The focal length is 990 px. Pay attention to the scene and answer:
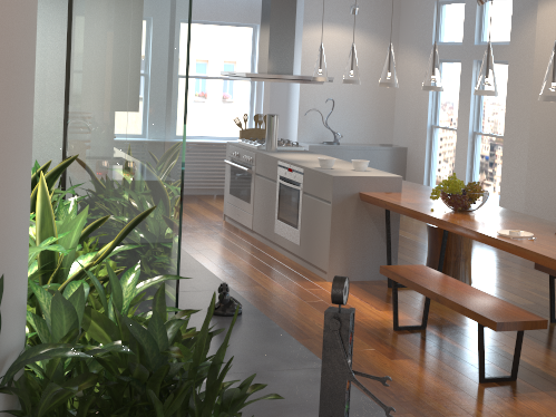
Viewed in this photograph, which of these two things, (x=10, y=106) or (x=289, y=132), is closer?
(x=10, y=106)

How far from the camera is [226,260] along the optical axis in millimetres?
8392

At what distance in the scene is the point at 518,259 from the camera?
9098 millimetres

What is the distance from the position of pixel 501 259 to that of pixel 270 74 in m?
2.79

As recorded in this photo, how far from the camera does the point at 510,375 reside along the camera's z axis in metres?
5.50

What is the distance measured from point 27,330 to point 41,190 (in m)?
0.65

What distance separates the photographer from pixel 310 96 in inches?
476

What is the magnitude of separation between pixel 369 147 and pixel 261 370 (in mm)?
7963

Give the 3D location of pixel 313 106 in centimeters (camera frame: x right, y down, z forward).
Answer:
(44, -126, 1211)

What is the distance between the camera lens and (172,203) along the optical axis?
13.6ft

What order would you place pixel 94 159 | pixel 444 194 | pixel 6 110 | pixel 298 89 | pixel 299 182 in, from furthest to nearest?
1. pixel 298 89
2. pixel 299 182
3. pixel 444 194
4. pixel 94 159
5. pixel 6 110

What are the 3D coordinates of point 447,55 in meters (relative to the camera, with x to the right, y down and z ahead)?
(1.95, -1.76, 11.20)

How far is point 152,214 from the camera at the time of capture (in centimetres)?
450

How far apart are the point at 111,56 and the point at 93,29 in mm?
747

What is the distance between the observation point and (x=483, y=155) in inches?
419

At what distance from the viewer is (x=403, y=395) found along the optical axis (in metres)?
5.17

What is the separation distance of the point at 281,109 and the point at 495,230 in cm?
658

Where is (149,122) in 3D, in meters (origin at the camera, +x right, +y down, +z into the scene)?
(-0.59, -0.40, 4.56)

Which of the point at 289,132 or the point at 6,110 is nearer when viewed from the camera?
the point at 6,110

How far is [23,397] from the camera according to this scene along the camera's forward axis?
10.1ft

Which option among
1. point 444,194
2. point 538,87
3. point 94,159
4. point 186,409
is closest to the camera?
point 186,409

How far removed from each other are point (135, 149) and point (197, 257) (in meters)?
3.67
